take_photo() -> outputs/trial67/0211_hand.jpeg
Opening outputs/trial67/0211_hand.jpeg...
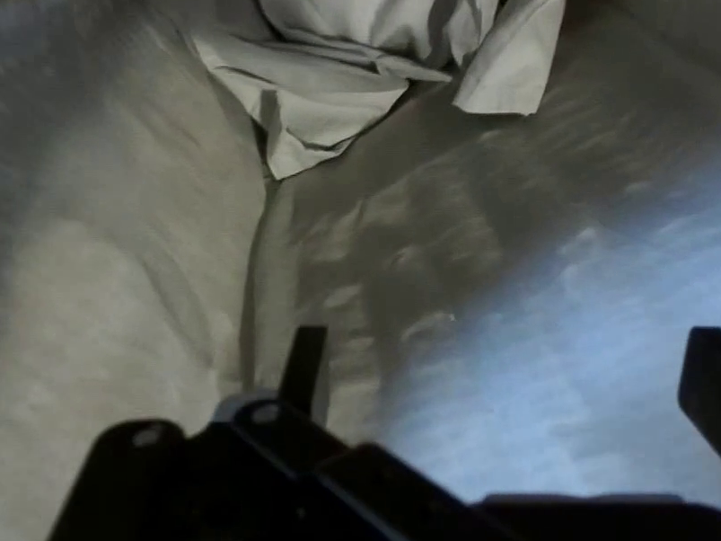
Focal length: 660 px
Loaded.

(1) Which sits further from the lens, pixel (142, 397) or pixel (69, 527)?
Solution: pixel (142, 397)
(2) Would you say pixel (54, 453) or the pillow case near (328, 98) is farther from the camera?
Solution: pillow case near (328, 98)
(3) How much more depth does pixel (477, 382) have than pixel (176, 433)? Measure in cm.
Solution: 19.9
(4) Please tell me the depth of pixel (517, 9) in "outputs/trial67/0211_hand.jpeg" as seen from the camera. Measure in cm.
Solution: 40.1
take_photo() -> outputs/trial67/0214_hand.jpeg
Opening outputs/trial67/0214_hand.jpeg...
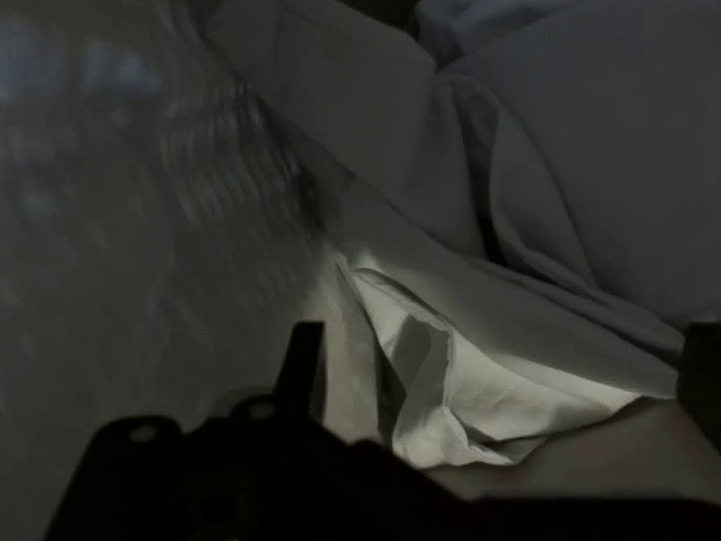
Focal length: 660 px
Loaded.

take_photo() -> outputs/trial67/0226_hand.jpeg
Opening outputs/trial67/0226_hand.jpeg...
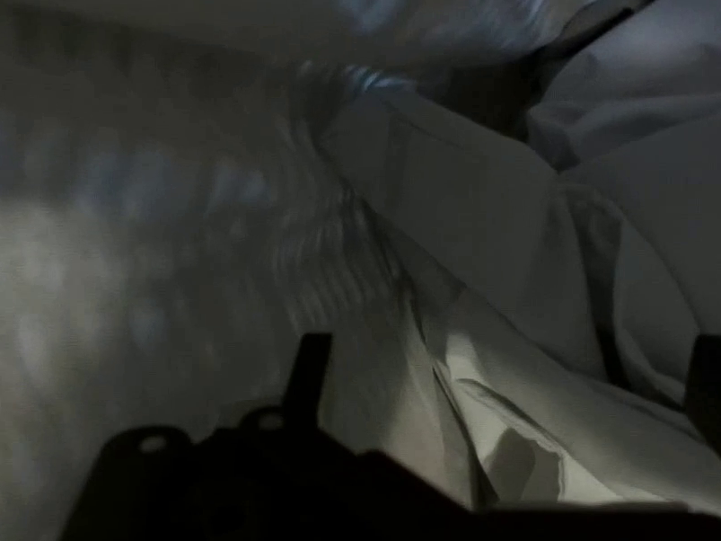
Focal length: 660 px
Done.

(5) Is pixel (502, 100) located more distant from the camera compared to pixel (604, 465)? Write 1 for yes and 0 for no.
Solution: 1
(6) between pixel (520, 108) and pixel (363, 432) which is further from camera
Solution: pixel (520, 108)
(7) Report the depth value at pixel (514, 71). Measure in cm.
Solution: 33.9
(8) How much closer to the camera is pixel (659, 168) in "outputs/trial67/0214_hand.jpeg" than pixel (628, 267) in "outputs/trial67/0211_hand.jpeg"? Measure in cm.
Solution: 5.4
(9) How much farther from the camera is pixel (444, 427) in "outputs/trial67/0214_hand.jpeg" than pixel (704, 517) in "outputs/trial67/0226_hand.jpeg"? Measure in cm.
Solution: 20.9
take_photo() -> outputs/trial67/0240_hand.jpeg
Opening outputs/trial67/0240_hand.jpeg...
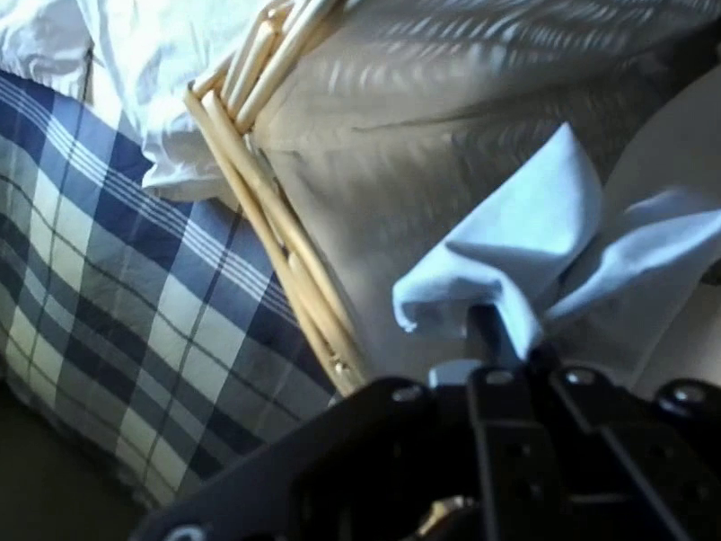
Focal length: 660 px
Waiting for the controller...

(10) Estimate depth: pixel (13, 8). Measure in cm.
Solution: 90.9
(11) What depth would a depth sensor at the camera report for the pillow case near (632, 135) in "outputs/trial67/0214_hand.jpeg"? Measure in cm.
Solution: 25.3
